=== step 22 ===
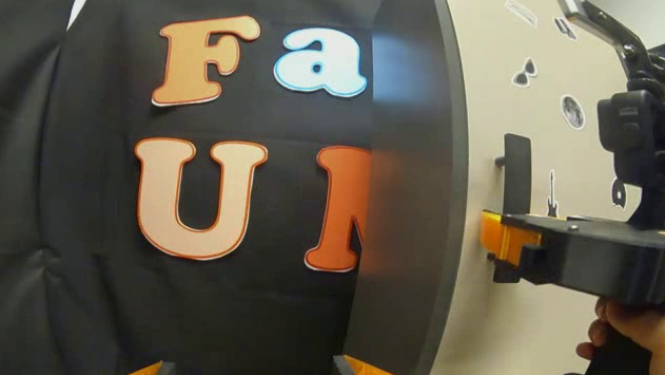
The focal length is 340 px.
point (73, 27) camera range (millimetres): 727
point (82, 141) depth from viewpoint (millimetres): 720
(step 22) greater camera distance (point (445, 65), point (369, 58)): point (369, 58)
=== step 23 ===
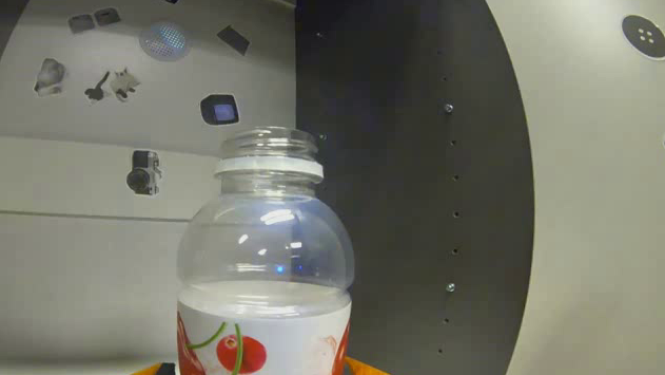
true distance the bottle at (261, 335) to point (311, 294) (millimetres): 22
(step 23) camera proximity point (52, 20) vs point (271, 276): point (271, 276)
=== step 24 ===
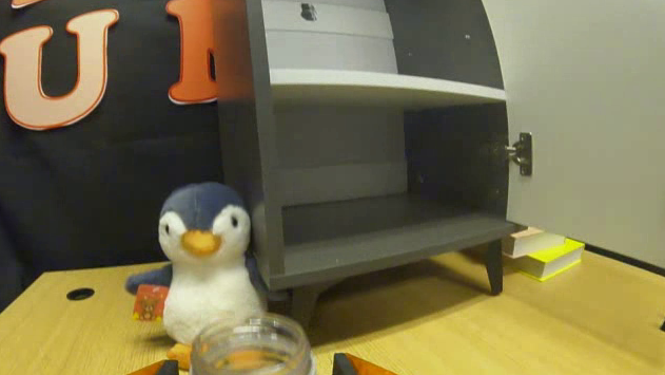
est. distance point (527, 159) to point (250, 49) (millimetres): 370
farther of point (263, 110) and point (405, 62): point (405, 62)
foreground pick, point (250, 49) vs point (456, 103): point (250, 49)
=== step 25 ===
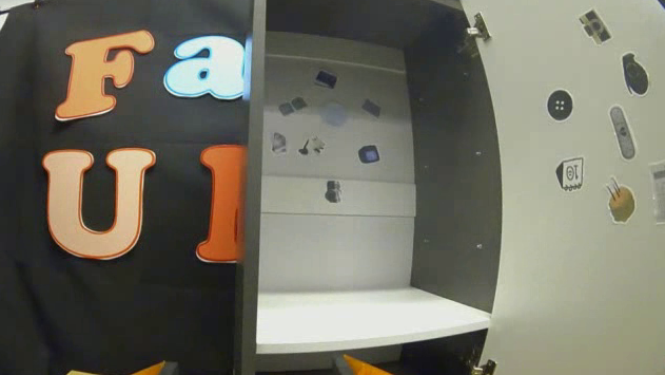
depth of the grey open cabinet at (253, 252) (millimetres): 322
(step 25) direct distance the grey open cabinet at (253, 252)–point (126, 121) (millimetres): 654
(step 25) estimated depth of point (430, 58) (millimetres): 648
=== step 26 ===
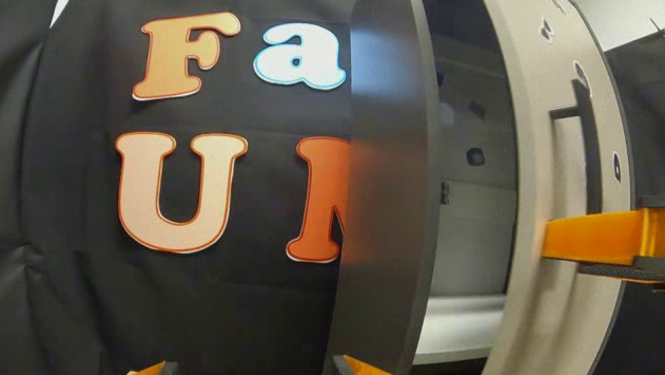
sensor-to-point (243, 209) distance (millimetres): 727
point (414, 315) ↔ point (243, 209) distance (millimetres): 523
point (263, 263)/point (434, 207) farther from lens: point (263, 263)
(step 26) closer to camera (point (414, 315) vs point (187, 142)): point (414, 315)
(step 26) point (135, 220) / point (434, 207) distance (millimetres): 665
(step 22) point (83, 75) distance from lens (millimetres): 732
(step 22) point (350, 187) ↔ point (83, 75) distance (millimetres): 835
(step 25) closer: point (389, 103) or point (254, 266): point (254, 266)
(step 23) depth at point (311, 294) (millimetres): 105
